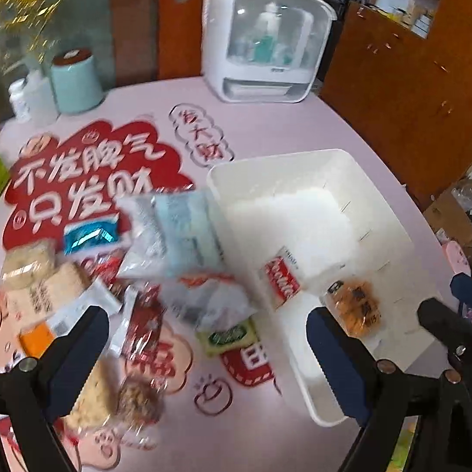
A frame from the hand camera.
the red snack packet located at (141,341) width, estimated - 3.6 centimetres.
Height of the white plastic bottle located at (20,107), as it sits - 10.2 centimetres.
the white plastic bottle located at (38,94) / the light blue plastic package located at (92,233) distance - 36.7 centimetres.
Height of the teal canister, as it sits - 13.2 centimetres.
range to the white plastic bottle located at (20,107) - 44.8 centimetres.
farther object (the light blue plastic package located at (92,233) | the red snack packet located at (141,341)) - The light blue plastic package.
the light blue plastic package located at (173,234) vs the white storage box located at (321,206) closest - The light blue plastic package.
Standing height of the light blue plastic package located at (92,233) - 2.0 centimetres.
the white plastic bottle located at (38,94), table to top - 12.2 centimetres.
